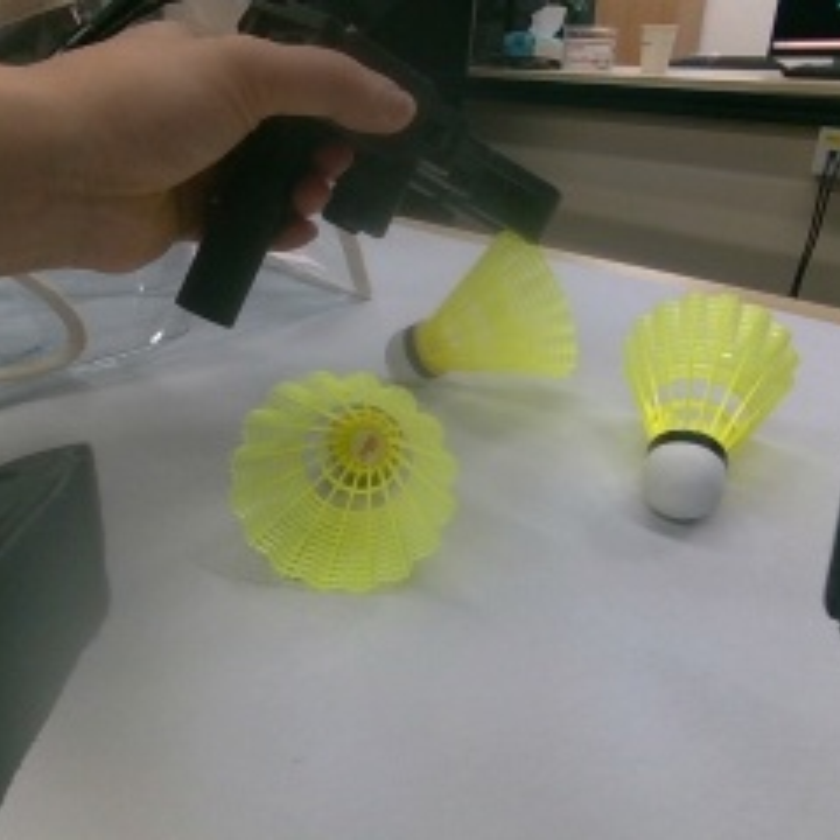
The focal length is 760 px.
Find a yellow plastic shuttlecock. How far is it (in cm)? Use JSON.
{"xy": [344, 463], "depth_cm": 25.9}
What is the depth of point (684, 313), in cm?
28.3
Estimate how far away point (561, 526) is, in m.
0.25
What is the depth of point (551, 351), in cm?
32.0
